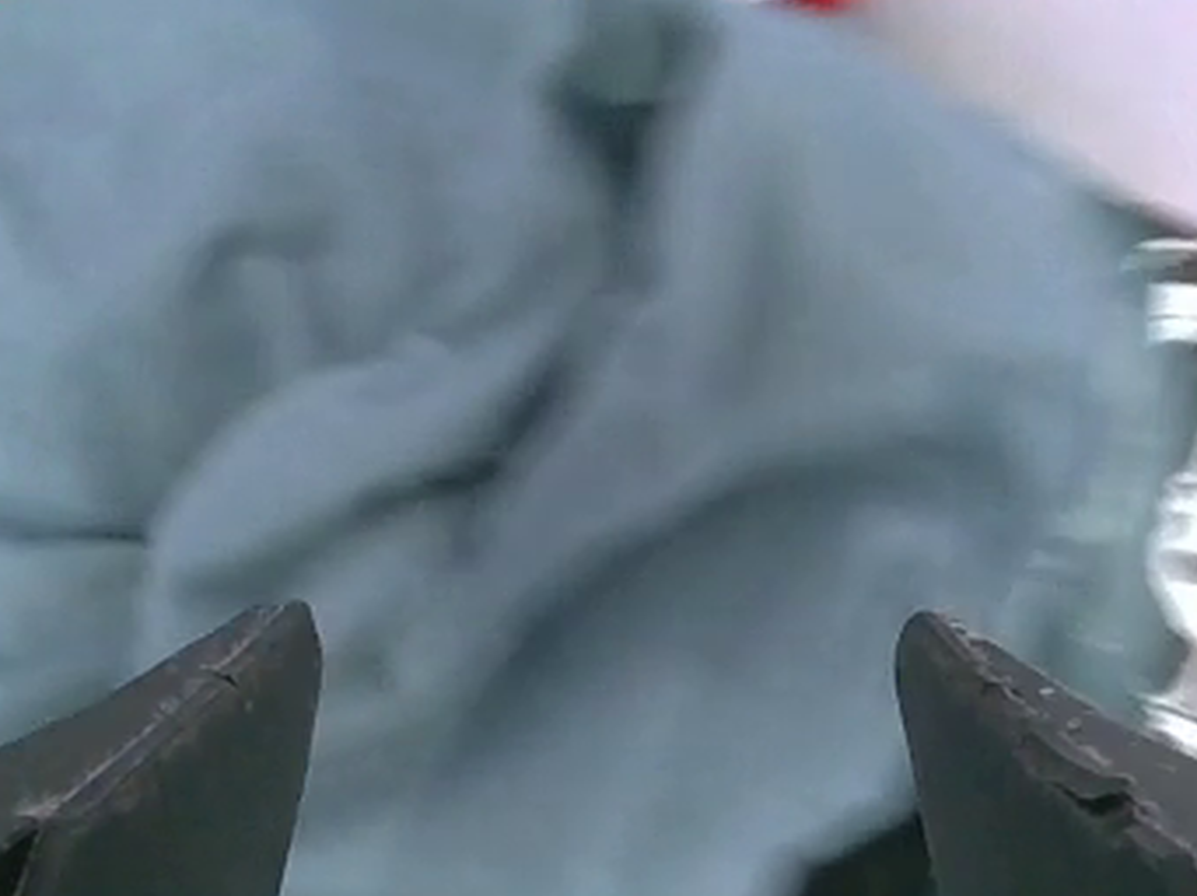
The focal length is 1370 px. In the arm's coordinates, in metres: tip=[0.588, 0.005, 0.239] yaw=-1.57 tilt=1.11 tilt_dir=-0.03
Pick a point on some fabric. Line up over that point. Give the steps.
Fabric: at (218, 323)
Spot straight below the gripper: (579, 704)
Offset right in the picture ~ -0.062 m
Offset up in the picture ~ 0.064 m
Picture right, in the arm's axes = (cos(yaw), sin(yaw)) = (cos(-1.57), sin(-1.57)) = (0.001, -1.000)
Picture up, in the arm's axes = (-sin(yaw), cos(yaw)) = (1.000, 0.001)
Move = offset right * picture right + offset up * picture up = -0.062 * (0.001, -1.000) + 0.064 * (1.000, 0.001) = (0.064, 0.062) m
Goal = tip + move = (0.588, 0.005) + (0.064, 0.062) = (0.652, 0.067) m
Length of the move = sqrt(0.064**2 + 0.062**2) = 0.089 m
Lined up before the move (within 0.02 m)? 0.089 >= 0.02, so no
